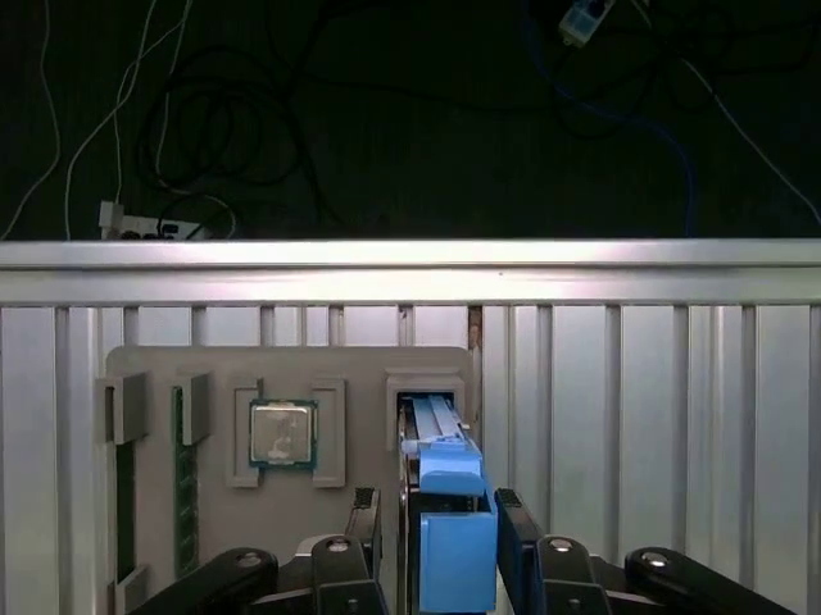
Operator: Which side edge of the image is the square silver chip near (x=280, y=423) not close to, right or left?
Robot: right
Operator: Is the pixel column number of the square silver chip near (x=280, y=423) lower than that of the image's centre column?
Robot: yes
